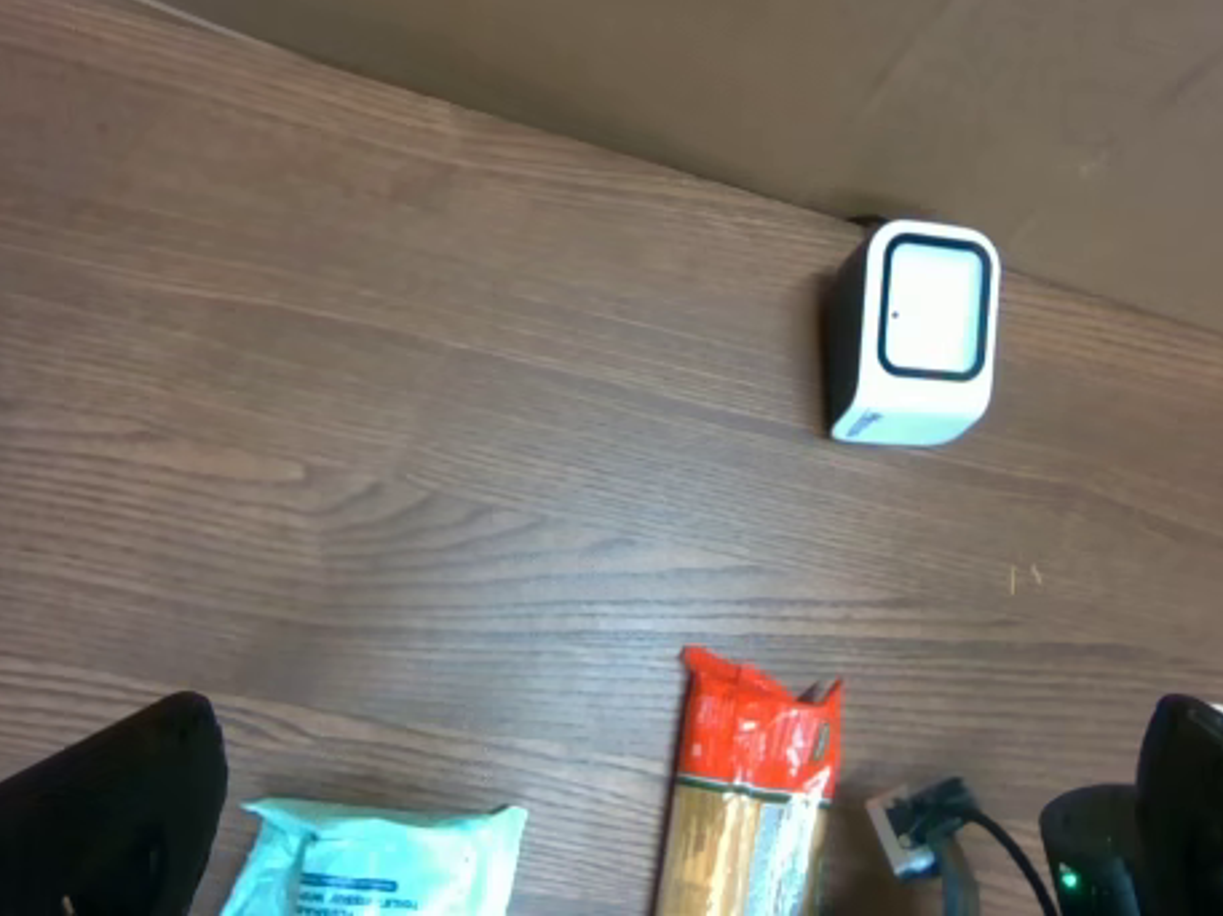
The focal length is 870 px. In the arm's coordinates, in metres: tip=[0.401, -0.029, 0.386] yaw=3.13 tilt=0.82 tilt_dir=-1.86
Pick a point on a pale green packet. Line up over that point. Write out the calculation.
Pale green packet: at (346, 861)
Spot straight below the gripper: (455, 727)
Error right in the picture ~ -0.046 m
Error up in the picture ~ -0.060 m
Picture right, in the arm's axes = (cos(yaw), sin(yaw)) = (cos(3.13), sin(3.13)) = (-1.000, 0.012)
Picture up, in the arm's axes = (-sin(yaw), cos(yaw)) = (-0.012, -1.000)
Move = error right * picture right + error up * picture up = -0.046 * (-1.000, 0.012) + (-0.060) * (-0.012, -1.000) = (0.047, 0.059) m
New position = tip + move = (0.401, -0.029) + (0.047, 0.059) = (0.448, 0.030) m
Distance to move = sqrt(0.047**2 + 0.059**2) = 0.075 m
Lined up before the move (within 0.02 m)? 0.075 >= 0.02, so no
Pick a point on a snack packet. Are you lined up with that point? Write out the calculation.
Snack packet: at (761, 737)
Spot straight below the gripper: (455, 727)
Error right in the picture ~ 0.168 m
Error up in the picture ~ -0.004 m
Picture right, in the arm's axes = (cos(yaw), sin(yaw)) = (cos(3.13), sin(3.13)) = (-1.000, 0.012)
Picture up, in the arm's axes = (-sin(yaw), cos(yaw)) = (-0.012, -1.000)
Move = error right * picture right + error up * picture up = 0.168 * (-1.000, 0.012) + (-0.004) * (-0.012, -1.000) = (-0.168, 0.006) m
New position = tip + move = (0.401, -0.029) + (-0.168, 0.006) = (0.233, -0.023) m
Distance to move = sqrt((-0.168)**2 + 0.006**2) = 0.168 m
Lined up (within 0.02 m)? 0.168 >= 0.02, so no
